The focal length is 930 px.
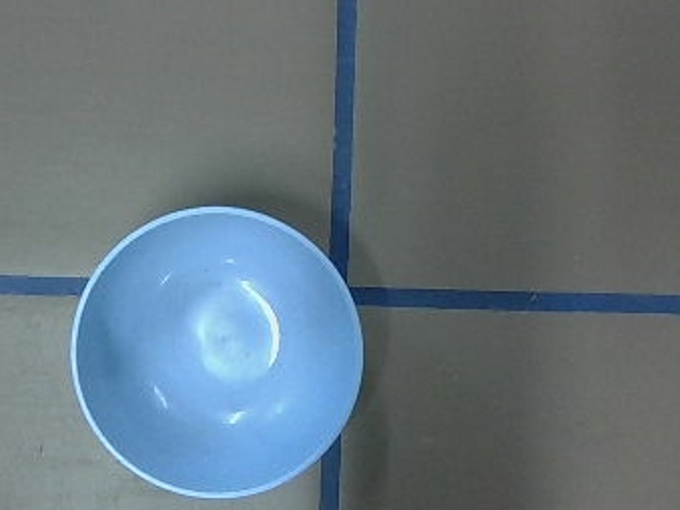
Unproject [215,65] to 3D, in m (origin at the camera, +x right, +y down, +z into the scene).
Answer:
(-0.065, -0.099, 0.483)

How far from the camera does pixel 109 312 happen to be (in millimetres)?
455

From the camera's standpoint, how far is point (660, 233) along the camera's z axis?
0.490 m

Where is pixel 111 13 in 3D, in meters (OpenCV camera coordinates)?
(-0.120, -0.127, 0.480)

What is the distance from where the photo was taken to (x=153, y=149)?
485 mm

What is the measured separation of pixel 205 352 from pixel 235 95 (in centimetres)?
13.6

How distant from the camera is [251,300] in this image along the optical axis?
486 mm

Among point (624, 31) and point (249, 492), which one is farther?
point (624, 31)

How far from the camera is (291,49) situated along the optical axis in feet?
1.584

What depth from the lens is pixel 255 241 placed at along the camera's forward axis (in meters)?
0.458

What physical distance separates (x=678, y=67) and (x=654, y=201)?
0.070 m

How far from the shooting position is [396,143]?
48.7 cm

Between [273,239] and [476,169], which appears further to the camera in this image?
[476,169]

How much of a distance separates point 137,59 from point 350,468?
9.57 inches

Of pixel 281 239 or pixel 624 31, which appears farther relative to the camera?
pixel 624 31

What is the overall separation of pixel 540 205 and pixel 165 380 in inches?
8.47

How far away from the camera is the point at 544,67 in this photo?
1.594ft

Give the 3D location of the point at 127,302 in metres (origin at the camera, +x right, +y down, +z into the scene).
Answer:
(-0.107, 0.024, 0.463)

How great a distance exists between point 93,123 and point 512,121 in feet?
0.719

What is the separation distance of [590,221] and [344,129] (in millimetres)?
136

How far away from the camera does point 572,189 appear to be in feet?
1.604
